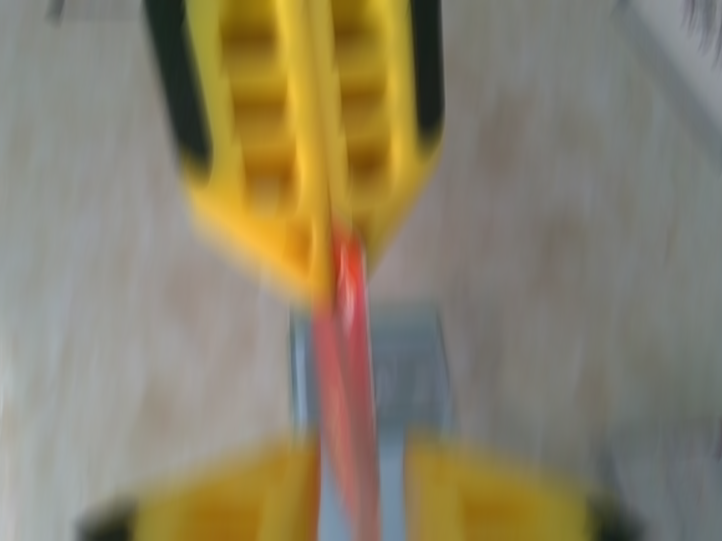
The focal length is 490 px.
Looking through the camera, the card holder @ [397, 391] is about 30.8 centimetres away.
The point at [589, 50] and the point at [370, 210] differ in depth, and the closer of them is the point at [370, 210].
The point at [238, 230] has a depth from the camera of 9.0 centimetres.
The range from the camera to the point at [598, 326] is 37.1 centimetres.
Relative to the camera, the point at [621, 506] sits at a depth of 30.8 centimetres.
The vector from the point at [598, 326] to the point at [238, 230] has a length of 35.0 centimetres.
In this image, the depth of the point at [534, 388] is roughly 34.0 centimetres.
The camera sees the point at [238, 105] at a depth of 9.1 centimetres.
